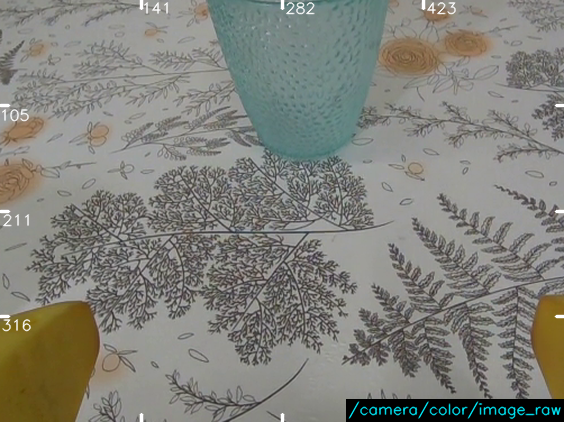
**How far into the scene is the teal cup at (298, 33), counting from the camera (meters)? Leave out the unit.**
0.157

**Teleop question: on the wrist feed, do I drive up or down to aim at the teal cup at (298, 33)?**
up

